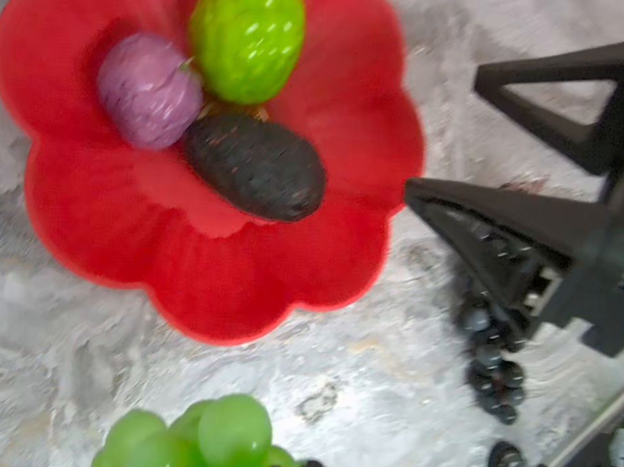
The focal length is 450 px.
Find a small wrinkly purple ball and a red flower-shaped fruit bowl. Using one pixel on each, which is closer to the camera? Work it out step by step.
Small wrinkly purple ball: pixel (151, 91), depth: about 24.1 cm
Red flower-shaped fruit bowl: pixel (129, 219), depth: about 27.1 cm
Comparison: 24.1 < 27.1
Closer: small wrinkly purple ball
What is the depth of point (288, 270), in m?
0.293
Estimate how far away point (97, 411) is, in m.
0.270
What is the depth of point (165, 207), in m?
0.290
